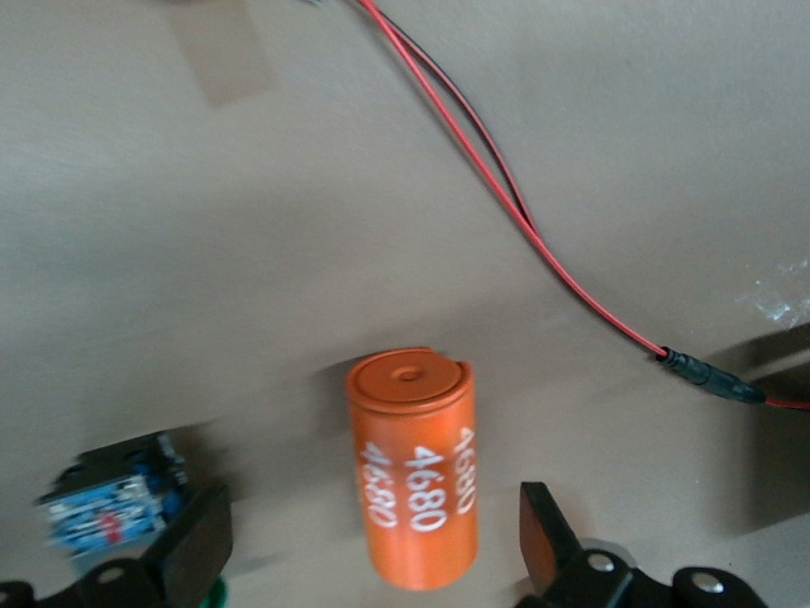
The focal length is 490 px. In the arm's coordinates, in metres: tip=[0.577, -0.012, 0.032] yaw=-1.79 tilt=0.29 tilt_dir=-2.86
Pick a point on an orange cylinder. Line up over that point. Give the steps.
Orange cylinder: pixel (419, 476)
Spot straight below the gripper: (377, 487)
Error right in the image ≈ 0.014 m
Error up in the image ≈ 0.005 m
Image right, in the arm's axes = (cos(yaw), sin(yaw)) = (cos(-1.79), sin(-1.79)) = (-0.217, -0.976)
Image up, in the arm's axes = (-sin(yaw), cos(yaw)) = (0.976, -0.217)
Move = error right × image right + error up × image up = 0.014 × (-0.217, -0.976) + 0.005 × (0.976, -0.217) = (0.002, -0.015) m
Target = tip + move = (0.577, -0.012) + (0.002, -0.015) = (0.579, -0.027) m
Distance to move = √(0.002² + (-0.015)²) = 0.015 m
Lined up to begin with (within 0.02 m)? 0.015 < 0.02, so yes
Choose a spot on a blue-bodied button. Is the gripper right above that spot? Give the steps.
Blue-bodied button: pixel (109, 508)
Spot straight below the gripper: (377, 487)
Error right in the image ≈ -0.092 m
Error up in the image ≈ -0.005 m
Image right, in the arm's axes = (cos(yaw), sin(yaw)) = (cos(-1.79), sin(-1.79)) = (-0.217, -0.976)
Image up, in the arm's axes = (-sin(yaw), cos(yaw)) = (0.976, -0.217)
Move = error right × image right + error up × image up = -0.092 × (-0.217, -0.976) + (-0.005) × (0.976, -0.217) = (0.015, 0.091) m
Target = tip + move = (0.577, -0.012) + (0.015, 0.091) = (0.592, 0.079) m
Distance to move = √(0.015² + 0.091²) = 0.092 m
Lined up (within 0.02 m)? 0.092 ≥ 0.02, so no
